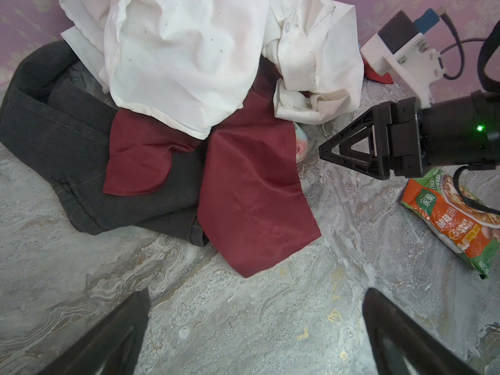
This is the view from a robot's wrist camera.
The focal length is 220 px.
> What is the fingertip distance to the dark grey garment near 52,135 (millimetres)? Return JSON.
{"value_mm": 299}
